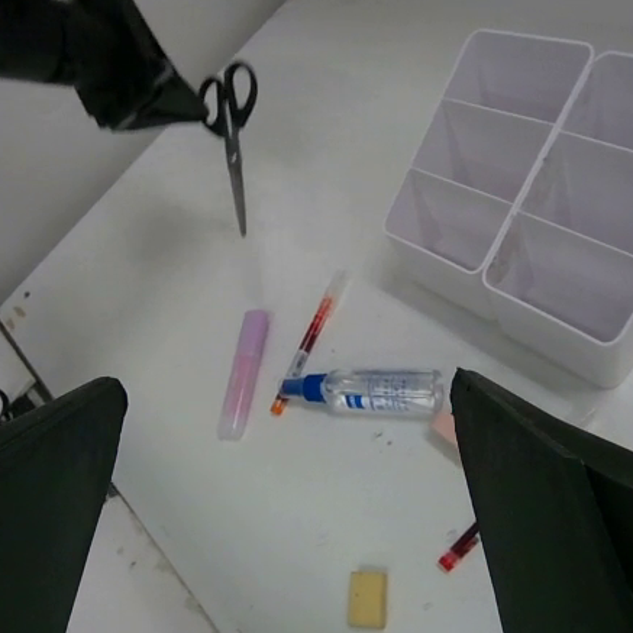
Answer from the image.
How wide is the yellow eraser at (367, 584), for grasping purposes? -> roughly 24 mm
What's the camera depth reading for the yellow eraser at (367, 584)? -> roughly 372 mm
